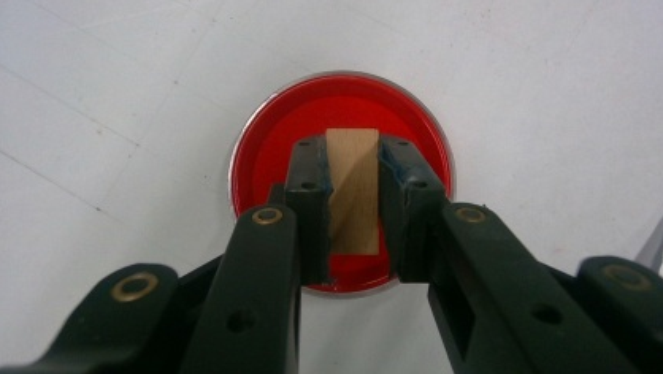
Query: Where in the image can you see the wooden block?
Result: (352, 187)
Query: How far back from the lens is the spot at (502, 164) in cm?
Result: 13.1
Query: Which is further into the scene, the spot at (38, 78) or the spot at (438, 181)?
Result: spot at (38, 78)
